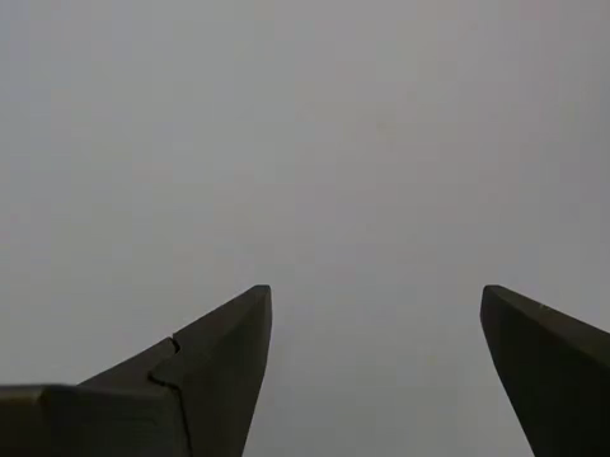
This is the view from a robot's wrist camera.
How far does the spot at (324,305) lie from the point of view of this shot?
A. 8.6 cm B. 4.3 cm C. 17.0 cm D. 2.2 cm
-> C. 17.0 cm
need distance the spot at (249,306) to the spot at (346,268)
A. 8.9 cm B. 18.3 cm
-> A. 8.9 cm
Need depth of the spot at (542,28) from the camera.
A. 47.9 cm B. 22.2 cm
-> B. 22.2 cm
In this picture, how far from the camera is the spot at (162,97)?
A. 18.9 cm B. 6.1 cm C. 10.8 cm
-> A. 18.9 cm
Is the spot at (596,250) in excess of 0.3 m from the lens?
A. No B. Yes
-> A. No
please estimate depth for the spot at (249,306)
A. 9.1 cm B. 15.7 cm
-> A. 9.1 cm
